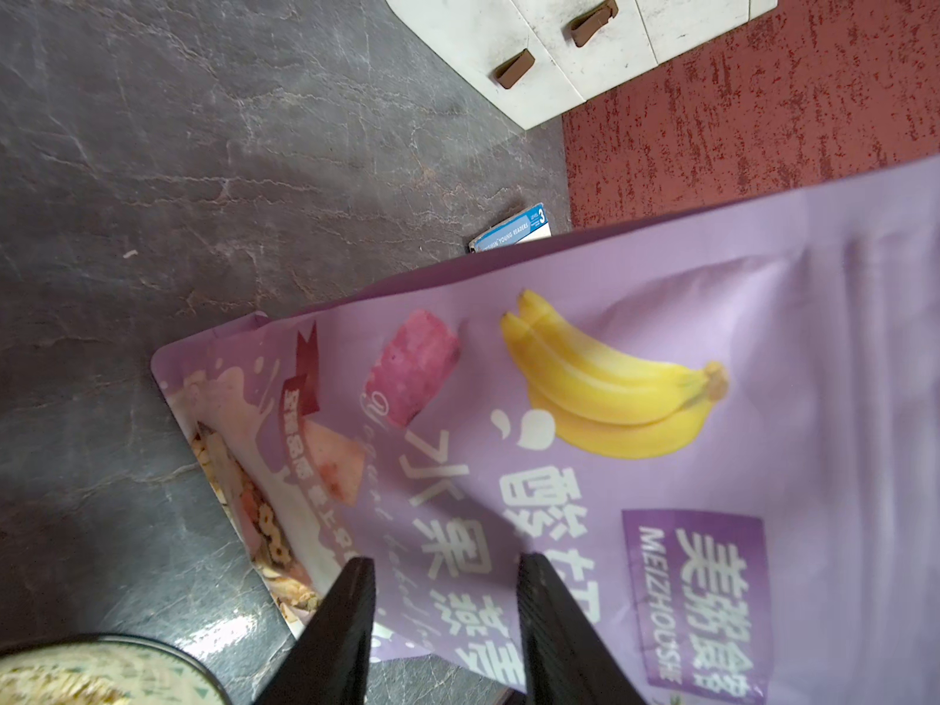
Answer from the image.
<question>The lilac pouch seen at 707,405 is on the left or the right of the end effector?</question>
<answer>right</answer>
